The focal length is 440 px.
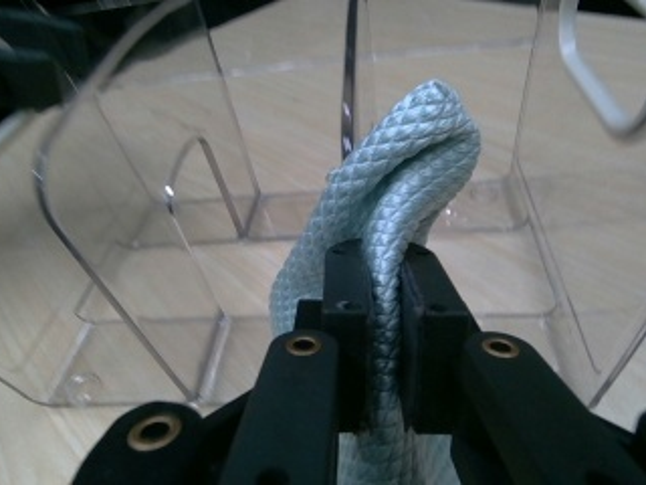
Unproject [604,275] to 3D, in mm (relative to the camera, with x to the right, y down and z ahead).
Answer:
(136, 16, 208)

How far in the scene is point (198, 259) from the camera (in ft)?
0.86

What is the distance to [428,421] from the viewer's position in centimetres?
7.2

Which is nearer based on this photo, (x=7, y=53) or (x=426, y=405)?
(x=426, y=405)

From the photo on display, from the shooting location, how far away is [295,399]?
5.6 centimetres

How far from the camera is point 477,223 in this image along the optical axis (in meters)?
0.25

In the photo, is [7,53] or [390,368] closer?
[390,368]

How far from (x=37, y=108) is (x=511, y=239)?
9.39 inches

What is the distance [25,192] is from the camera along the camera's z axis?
345 mm

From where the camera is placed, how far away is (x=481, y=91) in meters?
0.34

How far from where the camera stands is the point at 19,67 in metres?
0.19

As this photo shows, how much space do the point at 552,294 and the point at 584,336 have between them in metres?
0.03

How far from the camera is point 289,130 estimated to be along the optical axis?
0.35 m

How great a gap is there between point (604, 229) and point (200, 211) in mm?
240

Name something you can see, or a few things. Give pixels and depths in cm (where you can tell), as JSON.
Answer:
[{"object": "cloth", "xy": [410, 152]}, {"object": "organizer", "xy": [156, 233], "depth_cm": 28.5}]

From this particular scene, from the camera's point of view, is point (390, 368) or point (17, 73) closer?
point (390, 368)

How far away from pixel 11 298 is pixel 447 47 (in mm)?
400

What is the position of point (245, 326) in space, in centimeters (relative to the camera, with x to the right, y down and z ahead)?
(-3.9, 4.2, 22.3)
